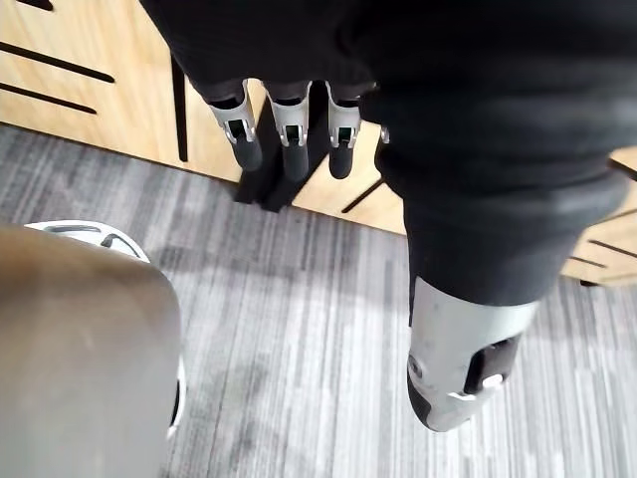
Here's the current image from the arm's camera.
Find the distance between the spot at (x=374, y=242) and the spot at (x=520, y=410). (Unit: cm)
Answer:
The straight-line distance between the spot at (x=374, y=242) and the spot at (x=520, y=410) is 65.9 centimetres.
What's the range from the camera to the spot at (x=195, y=143) in cm?
Answer:
The estimated depth of the spot at (x=195, y=143) from the camera is 56.5 centimetres.
What's the front-to-back distance from the spot at (x=489, y=87) to the spot at (x=541, y=440), relative to the camera in cm?
Answer:
The spot at (x=541, y=440) is more remote from the camera than the spot at (x=489, y=87) by 83.7 centimetres.
Depth reading at the spot at (x=305, y=318) in cm?
Answer:
The distance between the camera and the spot at (x=305, y=318) comes out to 72.0 centimetres.
